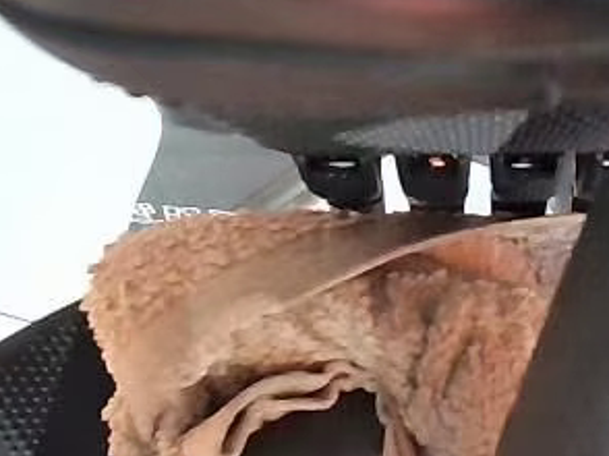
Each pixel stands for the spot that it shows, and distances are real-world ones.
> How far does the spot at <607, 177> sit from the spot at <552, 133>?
~18 millimetres.
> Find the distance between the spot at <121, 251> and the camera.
~155 millimetres.
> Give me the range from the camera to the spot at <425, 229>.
~126 millimetres.
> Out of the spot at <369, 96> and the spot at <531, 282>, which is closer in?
The spot at <369, 96>.
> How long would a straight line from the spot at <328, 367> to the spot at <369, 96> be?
~81 millimetres.
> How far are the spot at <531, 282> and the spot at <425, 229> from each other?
~24 millimetres.
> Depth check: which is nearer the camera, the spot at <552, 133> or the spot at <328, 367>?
The spot at <552, 133>.
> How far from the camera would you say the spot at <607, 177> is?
~62 millimetres.
